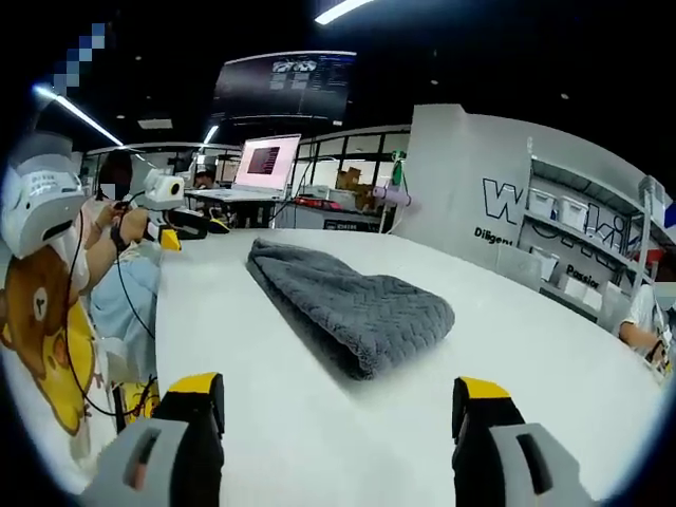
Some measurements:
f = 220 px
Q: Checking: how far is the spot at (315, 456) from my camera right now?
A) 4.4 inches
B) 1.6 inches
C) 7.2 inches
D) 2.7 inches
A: A)
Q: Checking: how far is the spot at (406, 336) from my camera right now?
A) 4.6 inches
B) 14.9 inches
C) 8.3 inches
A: C)
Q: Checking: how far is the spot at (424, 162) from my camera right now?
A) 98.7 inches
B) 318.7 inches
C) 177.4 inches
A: A)
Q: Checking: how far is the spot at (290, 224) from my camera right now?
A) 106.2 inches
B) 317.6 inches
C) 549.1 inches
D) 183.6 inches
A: A)
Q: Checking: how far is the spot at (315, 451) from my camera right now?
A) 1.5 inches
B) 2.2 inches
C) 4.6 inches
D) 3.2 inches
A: C)
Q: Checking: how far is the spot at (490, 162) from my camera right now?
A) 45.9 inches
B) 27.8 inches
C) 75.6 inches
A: C)
